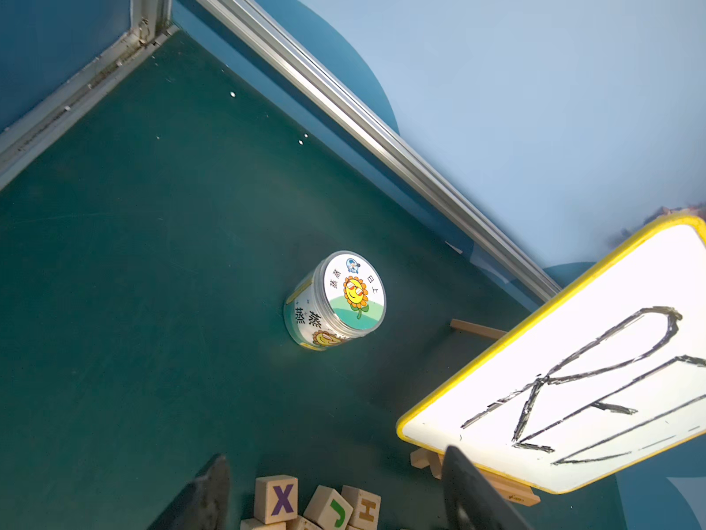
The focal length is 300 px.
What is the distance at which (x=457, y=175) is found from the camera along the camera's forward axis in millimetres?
515

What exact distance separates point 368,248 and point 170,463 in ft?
1.110

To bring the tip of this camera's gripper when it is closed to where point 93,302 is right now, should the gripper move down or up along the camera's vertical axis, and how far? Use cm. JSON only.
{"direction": "up", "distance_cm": 2.9}

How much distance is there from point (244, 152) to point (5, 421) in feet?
1.059

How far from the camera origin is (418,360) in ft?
1.424

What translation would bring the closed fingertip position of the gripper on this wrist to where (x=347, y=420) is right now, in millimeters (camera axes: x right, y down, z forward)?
(-1, 110, 237)

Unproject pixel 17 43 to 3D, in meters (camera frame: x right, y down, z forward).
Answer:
(-0.290, -0.179, 0.252)

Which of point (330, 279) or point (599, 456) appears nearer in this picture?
point (330, 279)

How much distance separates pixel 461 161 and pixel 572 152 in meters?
0.147

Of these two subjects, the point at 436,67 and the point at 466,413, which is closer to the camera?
the point at 466,413

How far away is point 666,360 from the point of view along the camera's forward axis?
11.08 inches

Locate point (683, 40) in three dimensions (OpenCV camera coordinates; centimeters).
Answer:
(34.7, -22.1, 35.9)

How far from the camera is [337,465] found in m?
0.302

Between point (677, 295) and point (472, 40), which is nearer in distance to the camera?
point (677, 295)

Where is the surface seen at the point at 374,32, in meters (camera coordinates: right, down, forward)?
(0.024, -0.265, 0.389)

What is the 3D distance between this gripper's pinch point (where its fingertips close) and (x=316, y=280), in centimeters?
19.4

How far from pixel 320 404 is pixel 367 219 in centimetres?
27.5

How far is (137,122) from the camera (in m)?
0.311

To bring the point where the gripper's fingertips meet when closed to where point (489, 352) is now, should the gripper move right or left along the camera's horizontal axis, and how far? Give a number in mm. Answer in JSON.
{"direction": "right", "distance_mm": 118}

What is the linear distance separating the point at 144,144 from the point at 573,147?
55.1cm

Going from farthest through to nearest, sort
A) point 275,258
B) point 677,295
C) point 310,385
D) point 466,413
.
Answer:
point 275,258
point 310,385
point 466,413
point 677,295

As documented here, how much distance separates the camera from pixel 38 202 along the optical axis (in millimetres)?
234

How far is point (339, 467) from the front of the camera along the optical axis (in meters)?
0.302

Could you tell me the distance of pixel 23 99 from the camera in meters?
0.279

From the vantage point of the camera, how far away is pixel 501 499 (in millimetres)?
66

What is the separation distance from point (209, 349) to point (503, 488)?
383mm

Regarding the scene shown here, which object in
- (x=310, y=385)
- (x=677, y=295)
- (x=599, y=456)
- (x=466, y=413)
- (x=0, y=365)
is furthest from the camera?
(x=599, y=456)
